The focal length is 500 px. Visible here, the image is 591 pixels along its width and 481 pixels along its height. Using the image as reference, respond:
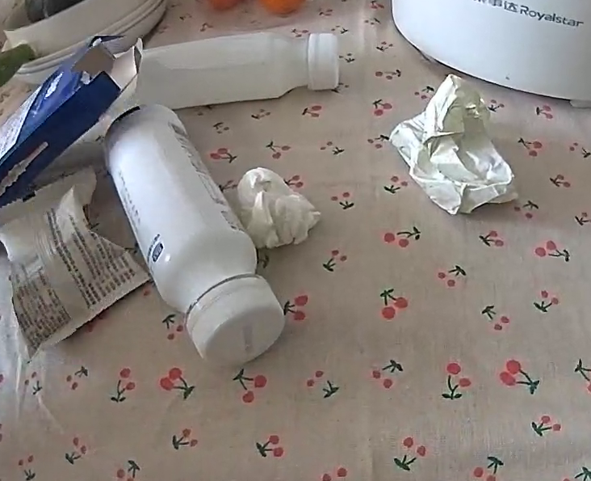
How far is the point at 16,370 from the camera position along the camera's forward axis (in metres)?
0.23

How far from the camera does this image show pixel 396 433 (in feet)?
0.61

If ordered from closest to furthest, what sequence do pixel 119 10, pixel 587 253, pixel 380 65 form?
pixel 587 253
pixel 380 65
pixel 119 10

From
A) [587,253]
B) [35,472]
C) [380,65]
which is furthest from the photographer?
[380,65]

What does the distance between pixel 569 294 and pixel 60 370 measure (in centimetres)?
25.7

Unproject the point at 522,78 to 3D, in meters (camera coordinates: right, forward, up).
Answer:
(0.138, 0.286, 0.111)

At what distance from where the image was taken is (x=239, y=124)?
325mm

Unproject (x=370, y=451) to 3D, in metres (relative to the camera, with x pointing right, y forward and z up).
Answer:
(0.029, 0.182, -0.083)

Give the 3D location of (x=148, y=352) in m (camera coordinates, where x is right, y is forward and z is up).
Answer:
(-0.071, 0.228, -0.050)

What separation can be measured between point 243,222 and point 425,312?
0.10 meters

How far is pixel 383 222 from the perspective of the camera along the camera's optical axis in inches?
10.03

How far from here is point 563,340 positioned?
198 millimetres

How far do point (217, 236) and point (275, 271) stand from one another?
0.05 meters

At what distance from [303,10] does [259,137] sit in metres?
0.18

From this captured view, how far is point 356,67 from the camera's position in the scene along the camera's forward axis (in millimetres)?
349

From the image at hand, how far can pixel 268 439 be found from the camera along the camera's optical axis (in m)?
0.19

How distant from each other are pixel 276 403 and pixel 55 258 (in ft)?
0.45

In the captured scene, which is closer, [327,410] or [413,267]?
[327,410]

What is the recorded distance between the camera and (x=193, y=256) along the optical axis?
0.20m

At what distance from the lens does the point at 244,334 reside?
0.648 ft

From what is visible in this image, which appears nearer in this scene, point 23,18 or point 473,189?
point 473,189

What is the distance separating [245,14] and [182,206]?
0.29 meters

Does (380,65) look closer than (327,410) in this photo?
No
